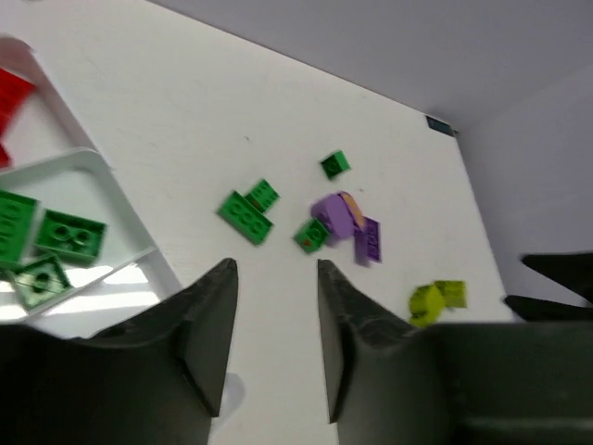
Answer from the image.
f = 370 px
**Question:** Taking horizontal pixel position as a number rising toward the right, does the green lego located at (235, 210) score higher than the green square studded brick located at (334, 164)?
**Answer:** no

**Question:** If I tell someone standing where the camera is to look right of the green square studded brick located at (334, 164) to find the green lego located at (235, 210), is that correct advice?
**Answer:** no

